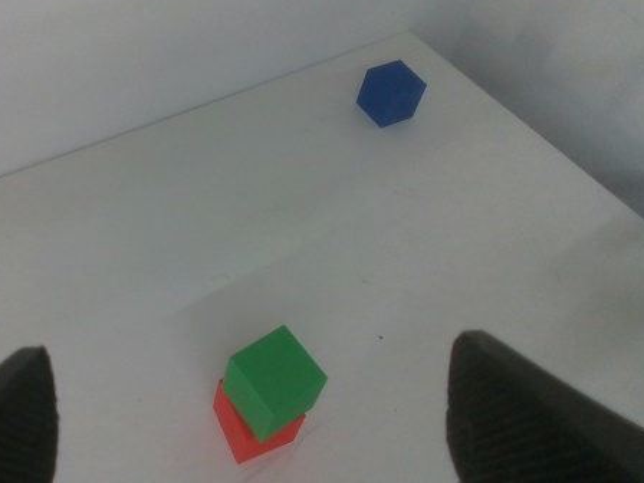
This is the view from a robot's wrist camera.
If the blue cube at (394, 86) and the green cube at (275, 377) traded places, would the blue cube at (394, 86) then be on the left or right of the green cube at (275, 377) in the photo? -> Left
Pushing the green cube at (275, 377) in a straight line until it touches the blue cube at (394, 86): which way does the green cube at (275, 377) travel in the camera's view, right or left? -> Right
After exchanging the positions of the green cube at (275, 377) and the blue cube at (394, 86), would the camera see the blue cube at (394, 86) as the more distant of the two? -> No
